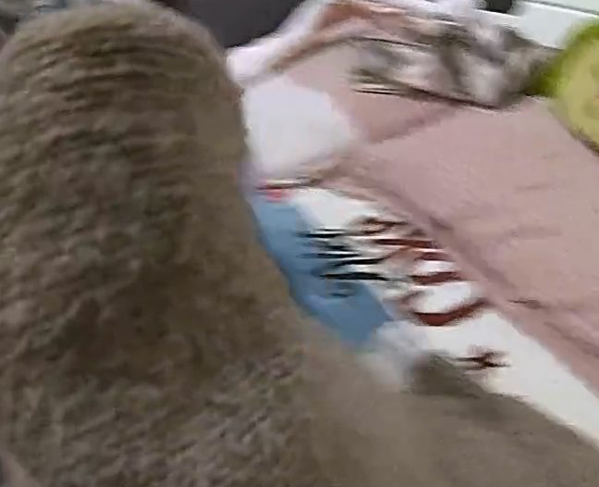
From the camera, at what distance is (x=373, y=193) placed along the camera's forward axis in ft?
2.340

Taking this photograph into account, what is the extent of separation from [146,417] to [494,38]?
0.759 metres

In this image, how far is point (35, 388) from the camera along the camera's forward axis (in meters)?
0.057

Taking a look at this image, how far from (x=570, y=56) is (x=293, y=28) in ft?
1.692

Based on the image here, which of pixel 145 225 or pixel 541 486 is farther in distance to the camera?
pixel 541 486

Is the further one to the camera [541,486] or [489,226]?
[489,226]

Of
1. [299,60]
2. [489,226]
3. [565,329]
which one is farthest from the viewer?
[299,60]

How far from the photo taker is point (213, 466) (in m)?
0.067

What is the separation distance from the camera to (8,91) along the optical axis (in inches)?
2.30

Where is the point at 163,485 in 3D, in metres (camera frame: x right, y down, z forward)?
(-0.016, 0.029, 0.063)

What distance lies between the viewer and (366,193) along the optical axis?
722 millimetres

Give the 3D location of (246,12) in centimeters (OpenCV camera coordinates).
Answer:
(-11.4, -56.1, 129.3)

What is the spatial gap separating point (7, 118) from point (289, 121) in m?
0.798

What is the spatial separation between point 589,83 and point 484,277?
319 mm

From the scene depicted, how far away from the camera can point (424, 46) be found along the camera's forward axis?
2.524 feet

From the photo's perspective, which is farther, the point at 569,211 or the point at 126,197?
the point at 569,211

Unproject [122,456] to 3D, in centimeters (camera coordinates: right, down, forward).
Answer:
(-2.1, 2.5, 6.2)

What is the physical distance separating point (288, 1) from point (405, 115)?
0.708m

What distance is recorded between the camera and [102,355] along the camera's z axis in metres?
0.061

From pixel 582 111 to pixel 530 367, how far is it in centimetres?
37.9

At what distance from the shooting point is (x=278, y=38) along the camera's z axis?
39.55 inches

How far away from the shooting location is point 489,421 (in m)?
0.316

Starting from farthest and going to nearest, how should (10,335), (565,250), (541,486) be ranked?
(565,250) → (541,486) → (10,335)
